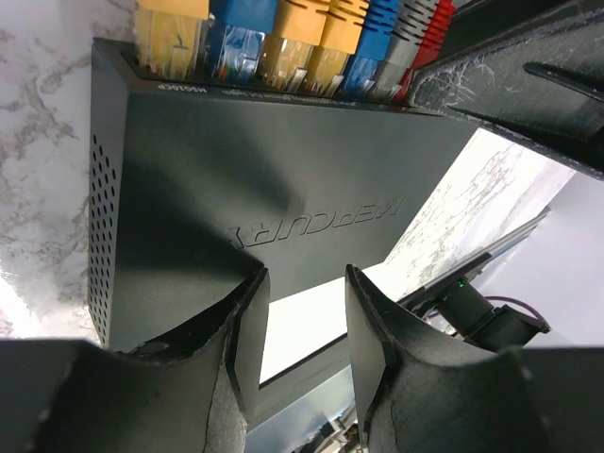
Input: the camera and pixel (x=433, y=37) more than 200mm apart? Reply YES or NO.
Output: NO.
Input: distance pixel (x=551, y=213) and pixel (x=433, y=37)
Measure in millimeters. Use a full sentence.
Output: Measured point to point, pixel (x=551, y=213) and pixel (x=433, y=37) are 709mm apart.
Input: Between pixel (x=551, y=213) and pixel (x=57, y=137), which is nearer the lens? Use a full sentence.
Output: Looking at pixel (x=57, y=137) and pixel (x=551, y=213), the camera sits closer to pixel (x=57, y=137).
